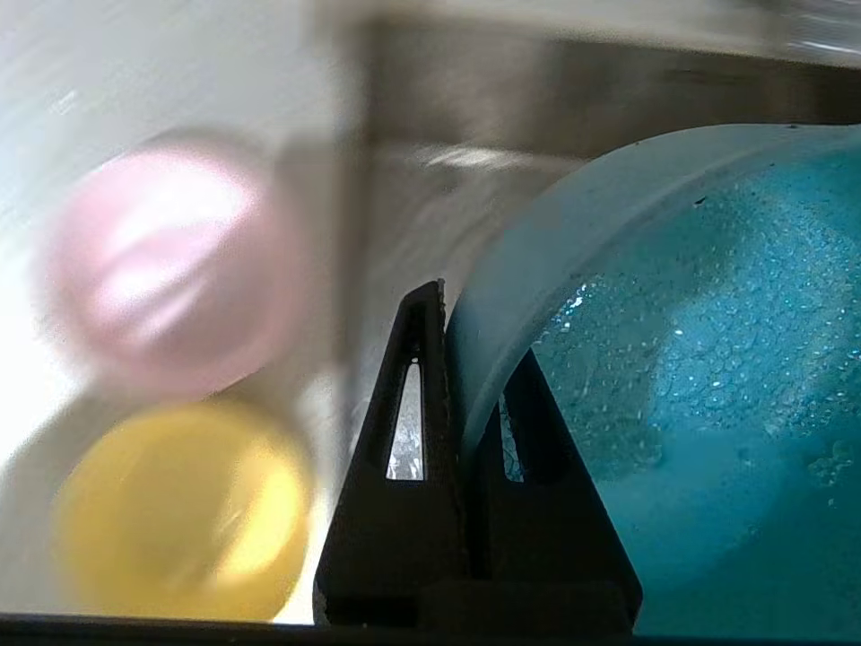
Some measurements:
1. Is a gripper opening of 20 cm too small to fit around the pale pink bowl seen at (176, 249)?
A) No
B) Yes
A
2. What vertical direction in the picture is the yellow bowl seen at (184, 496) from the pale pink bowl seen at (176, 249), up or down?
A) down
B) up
A
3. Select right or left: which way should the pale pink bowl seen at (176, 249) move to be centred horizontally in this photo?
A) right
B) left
A
